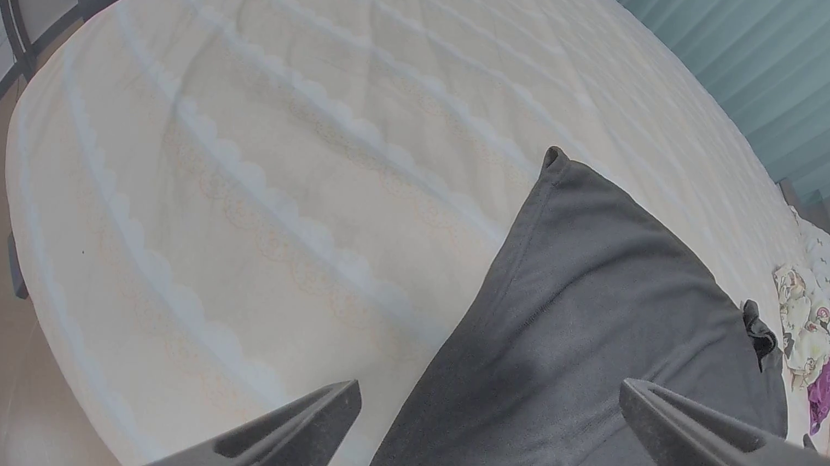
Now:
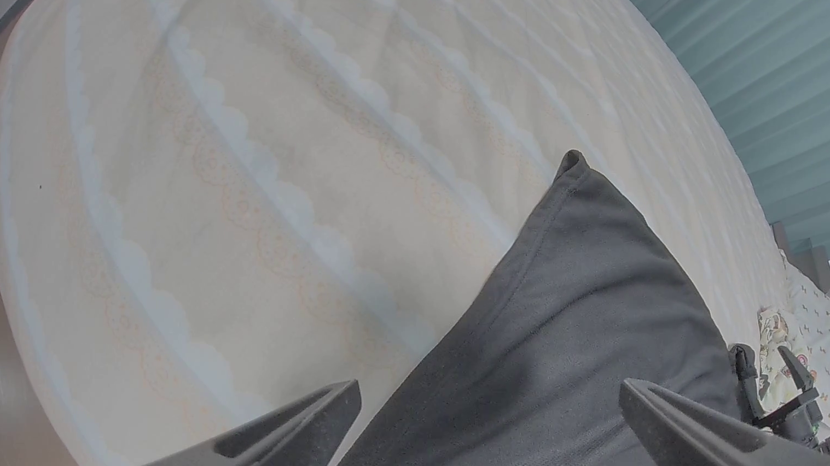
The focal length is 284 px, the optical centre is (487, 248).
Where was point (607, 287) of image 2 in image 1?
[602, 267]
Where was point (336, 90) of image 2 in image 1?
[334, 133]
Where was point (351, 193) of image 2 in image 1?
[362, 219]
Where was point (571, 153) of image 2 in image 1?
[551, 150]
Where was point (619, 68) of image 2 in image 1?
[593, 57]
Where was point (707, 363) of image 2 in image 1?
[719, 328]
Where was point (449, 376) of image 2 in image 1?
[465, 361]
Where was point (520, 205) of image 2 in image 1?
[509, 206]
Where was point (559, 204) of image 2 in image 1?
[546, 198]
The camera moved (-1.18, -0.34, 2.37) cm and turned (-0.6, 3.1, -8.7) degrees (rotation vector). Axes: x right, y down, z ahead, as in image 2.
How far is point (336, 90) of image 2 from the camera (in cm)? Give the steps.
In image 1: (334, 133)
Lens distortion: too large to triangulate
Depth by eye ≈ 14.0 cm
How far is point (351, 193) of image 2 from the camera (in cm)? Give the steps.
In image 1: (362, 219)
Lens distortion: too large to triangulate
Depth by eye ≈ 13.3 cm
